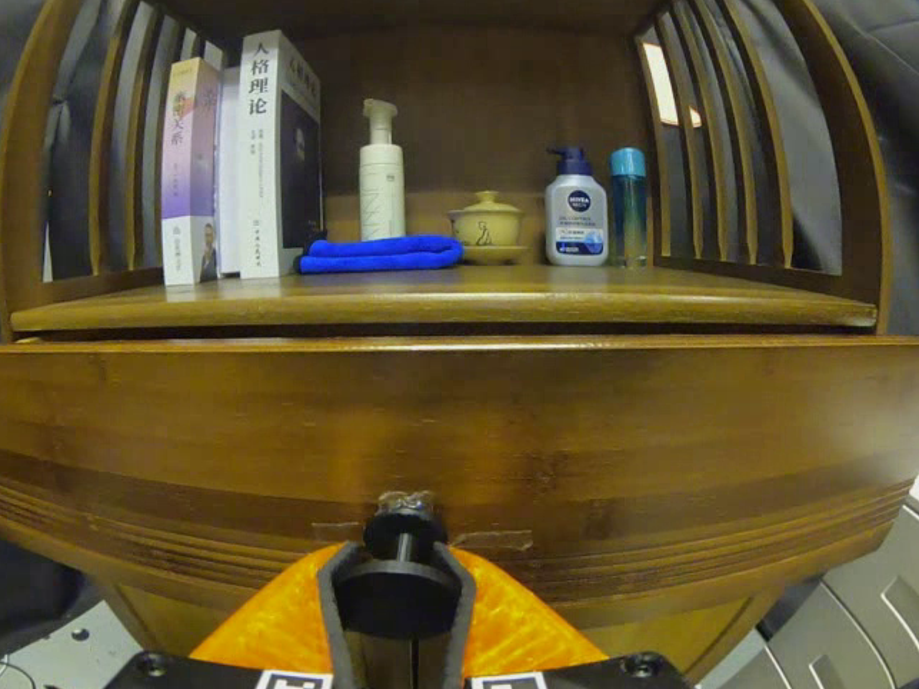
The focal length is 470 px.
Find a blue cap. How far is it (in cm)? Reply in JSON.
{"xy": [628, 157], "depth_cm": 39.4}
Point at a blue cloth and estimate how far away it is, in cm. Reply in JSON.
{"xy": [418, 250], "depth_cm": 38.7}
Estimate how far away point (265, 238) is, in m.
0.36
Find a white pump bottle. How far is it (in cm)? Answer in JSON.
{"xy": [379, 157], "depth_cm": 40.9}
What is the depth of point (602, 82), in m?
0.45
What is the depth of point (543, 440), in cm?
16.6
